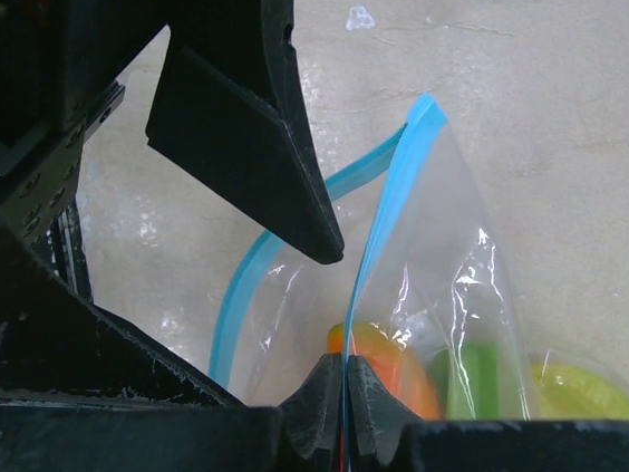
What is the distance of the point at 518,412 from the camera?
9.19 inches

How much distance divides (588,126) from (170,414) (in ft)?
1.030

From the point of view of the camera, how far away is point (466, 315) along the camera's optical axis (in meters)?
0.267

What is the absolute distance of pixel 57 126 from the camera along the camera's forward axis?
10.1cm

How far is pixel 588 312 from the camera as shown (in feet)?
0.895

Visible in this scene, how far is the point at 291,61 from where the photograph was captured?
12.8cm

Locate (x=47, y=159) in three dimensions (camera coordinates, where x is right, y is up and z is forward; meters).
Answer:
(-0.056, 0.016, 0.105)

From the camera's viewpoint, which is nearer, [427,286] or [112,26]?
[112,26]

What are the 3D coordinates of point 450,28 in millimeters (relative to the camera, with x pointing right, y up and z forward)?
(82, 126, 288)

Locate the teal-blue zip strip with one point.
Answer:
(396, 179)

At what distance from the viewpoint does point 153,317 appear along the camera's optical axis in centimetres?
27.6

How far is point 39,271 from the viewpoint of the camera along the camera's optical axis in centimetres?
6.8

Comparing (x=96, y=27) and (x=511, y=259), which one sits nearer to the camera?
(x=96, y=27)

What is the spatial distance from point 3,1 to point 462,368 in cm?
24.0

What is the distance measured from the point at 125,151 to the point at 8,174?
196 mm

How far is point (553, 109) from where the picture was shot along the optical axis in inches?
11.15

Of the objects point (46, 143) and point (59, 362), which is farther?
point (46, 143)

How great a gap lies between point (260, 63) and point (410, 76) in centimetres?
19.2
